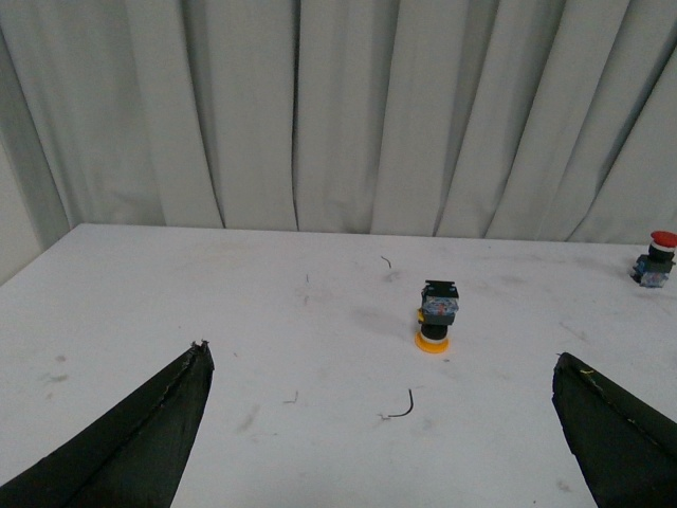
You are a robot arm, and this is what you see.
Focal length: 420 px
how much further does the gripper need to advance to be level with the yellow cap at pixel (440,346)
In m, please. That'd be 0.280 m.
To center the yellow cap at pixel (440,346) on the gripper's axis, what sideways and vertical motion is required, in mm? The in-plane displacement from the gripper axis to the yellow cap at pixel (440,346) amounts to 104 mm right and 248 mm down.
